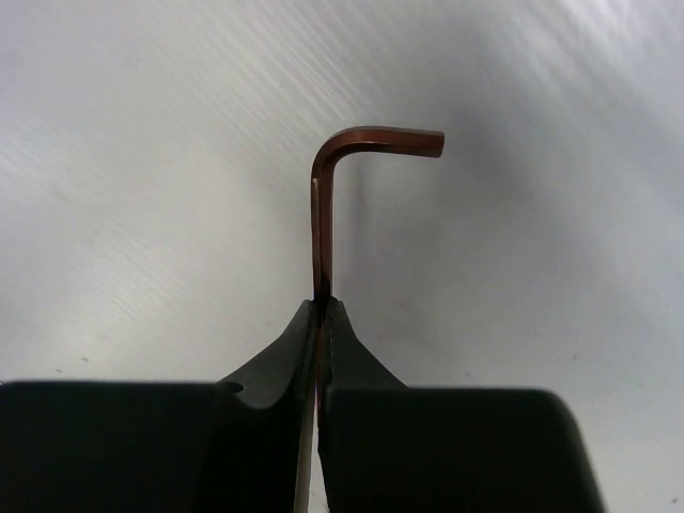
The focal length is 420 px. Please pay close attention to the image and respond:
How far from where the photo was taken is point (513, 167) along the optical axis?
0.14 meters

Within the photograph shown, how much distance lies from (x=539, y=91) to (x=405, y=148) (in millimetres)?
42

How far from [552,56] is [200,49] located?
0.11 meters

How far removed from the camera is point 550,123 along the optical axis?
126 mm

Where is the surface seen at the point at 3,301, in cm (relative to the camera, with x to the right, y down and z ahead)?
(-21.2, 2.4, 25.9)

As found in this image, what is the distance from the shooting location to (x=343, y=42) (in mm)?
130

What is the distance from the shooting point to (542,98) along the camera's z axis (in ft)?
0.40

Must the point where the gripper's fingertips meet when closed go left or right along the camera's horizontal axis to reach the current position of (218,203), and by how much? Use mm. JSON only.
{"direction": "left", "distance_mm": 46}

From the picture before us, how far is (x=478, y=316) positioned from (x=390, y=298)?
0.04 metres

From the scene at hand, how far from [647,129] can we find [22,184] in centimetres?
25.7

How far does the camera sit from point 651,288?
5.63 inches

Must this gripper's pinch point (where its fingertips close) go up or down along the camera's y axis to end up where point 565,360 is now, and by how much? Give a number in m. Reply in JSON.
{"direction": "down", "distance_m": 0.023}

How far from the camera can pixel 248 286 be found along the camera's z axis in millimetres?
195

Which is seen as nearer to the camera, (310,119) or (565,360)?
(310,119)

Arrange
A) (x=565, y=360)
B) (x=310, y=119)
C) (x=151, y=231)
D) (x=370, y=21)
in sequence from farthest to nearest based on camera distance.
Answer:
(x=151, y=231)
(x=565, y=360)
(x=310, y=119)
(x=370, y=21)

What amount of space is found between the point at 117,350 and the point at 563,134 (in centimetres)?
25.7

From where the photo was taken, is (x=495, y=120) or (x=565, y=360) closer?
(x=495, y=120)

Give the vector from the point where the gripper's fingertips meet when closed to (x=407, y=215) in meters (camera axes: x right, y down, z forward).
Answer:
(0.030, -0.034, 0.005)

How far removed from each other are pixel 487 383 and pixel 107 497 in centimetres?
18.0

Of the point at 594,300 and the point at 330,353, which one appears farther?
the point at 594,300

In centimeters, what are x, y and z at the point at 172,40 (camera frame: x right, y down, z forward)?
(-5.9, -7.8, 14.5)

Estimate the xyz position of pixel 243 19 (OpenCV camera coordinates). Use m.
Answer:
(-0.032, -0.079, 0.135)

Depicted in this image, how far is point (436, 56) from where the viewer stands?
0.12 metres

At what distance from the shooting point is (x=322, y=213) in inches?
5.59

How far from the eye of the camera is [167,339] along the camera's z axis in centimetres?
23.3

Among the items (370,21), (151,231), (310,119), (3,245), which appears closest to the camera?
(370,21)

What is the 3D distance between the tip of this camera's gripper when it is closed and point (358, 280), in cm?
3.1
